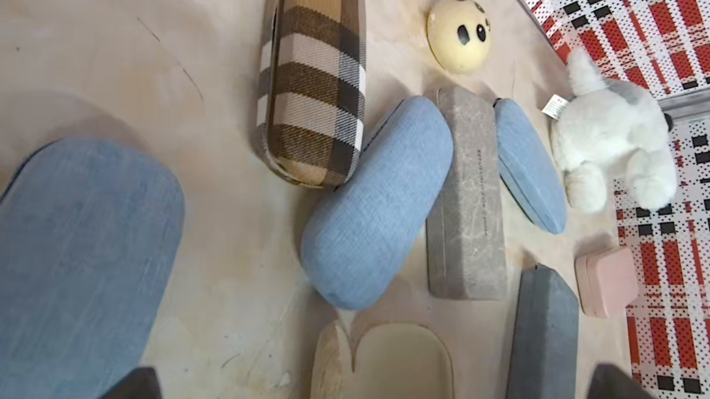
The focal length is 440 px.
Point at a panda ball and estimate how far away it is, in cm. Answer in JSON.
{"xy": [459, 29], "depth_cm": 38.8}
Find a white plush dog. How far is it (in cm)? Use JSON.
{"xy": [611, 132], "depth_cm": 53.1}
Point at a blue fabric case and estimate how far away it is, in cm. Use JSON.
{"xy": [528, 173], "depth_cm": 43.4}
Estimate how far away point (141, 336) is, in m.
0.162
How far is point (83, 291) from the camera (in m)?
0.148
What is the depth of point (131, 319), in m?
0.158
